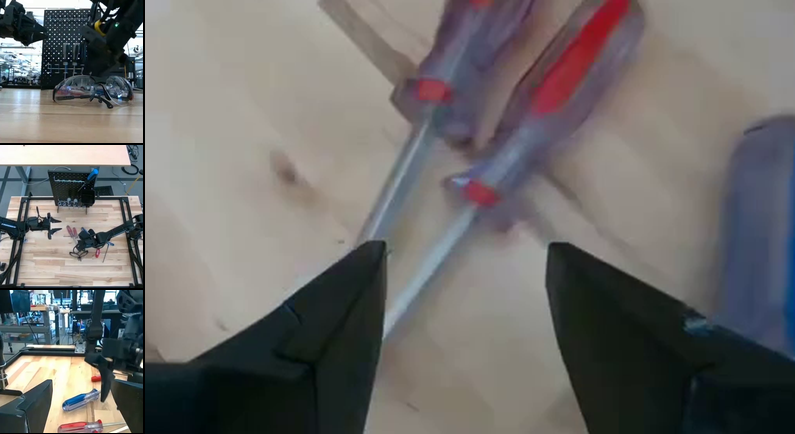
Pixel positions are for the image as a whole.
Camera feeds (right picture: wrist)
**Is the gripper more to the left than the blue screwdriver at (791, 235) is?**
yes

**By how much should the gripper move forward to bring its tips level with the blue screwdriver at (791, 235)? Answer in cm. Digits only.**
2.0

